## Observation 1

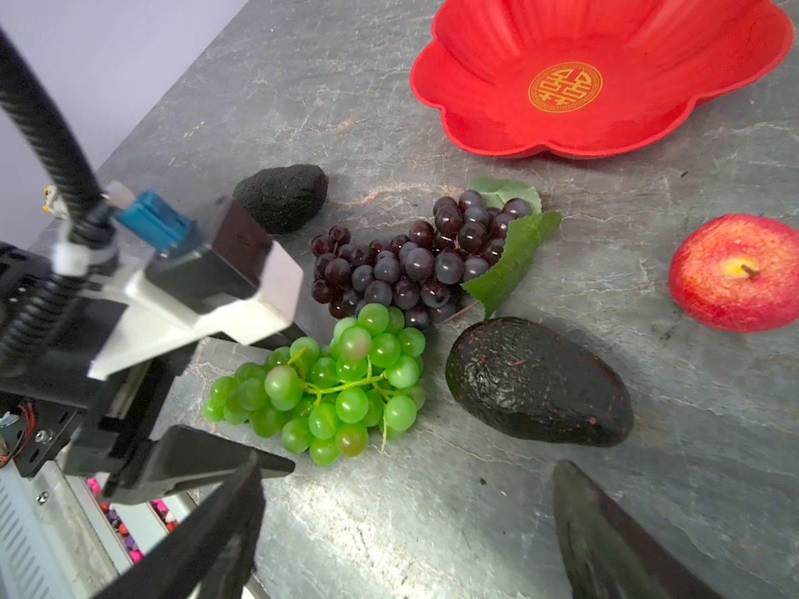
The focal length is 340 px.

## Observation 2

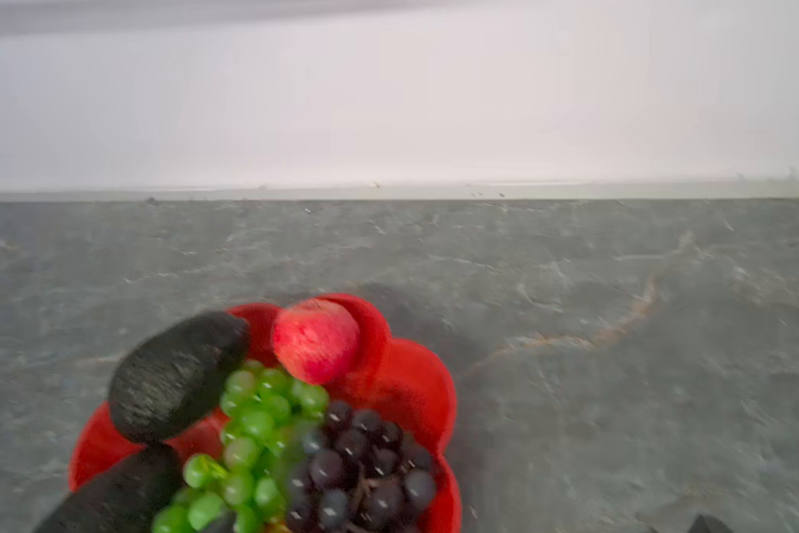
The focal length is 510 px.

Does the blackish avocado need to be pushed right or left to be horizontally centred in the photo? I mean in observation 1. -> left
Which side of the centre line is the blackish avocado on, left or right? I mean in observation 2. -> left
